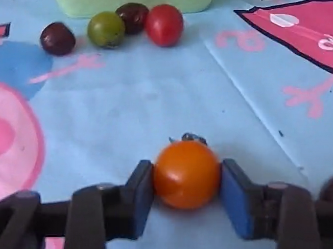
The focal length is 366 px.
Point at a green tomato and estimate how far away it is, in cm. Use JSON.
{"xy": [106, 29], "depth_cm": 24.2}
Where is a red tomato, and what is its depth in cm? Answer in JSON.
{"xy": [164, 25], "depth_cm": 24.4}
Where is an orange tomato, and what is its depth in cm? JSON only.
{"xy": [186, 175], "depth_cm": 13.9}
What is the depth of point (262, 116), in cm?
20.1
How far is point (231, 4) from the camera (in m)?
0.319
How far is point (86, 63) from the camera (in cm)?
23.7
